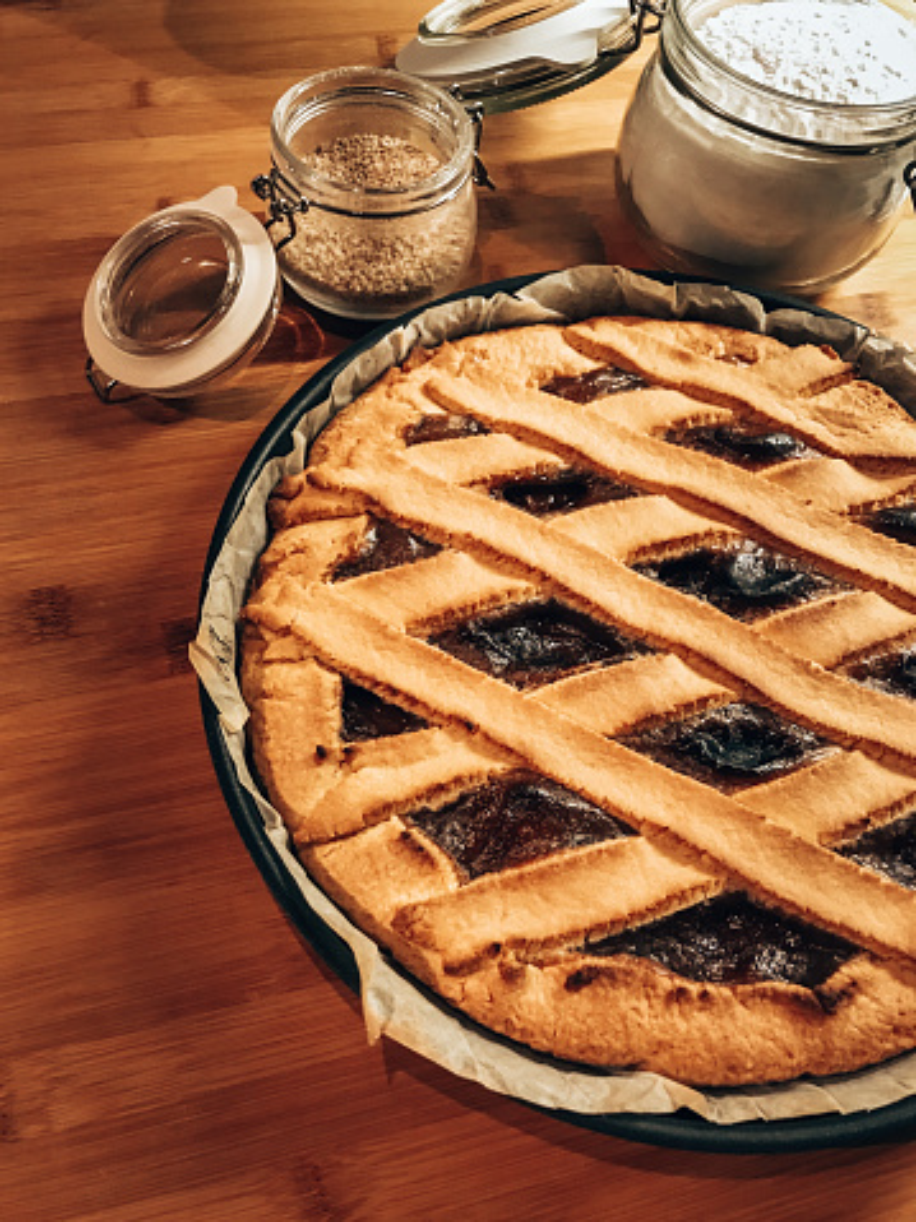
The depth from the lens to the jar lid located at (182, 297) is 58.0 centimeters.
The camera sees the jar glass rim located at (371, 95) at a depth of 59.9 centimeters.
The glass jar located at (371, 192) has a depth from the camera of 54.8 centimeters.
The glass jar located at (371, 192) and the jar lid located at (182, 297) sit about 8.2 centimeters from each other.
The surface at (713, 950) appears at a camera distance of 46.4 centimeters.
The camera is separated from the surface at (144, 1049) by 47.4 centimeters.
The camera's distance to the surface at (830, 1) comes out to 59.2 centimeters.
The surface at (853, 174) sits 55.6 centimeters from the camera.
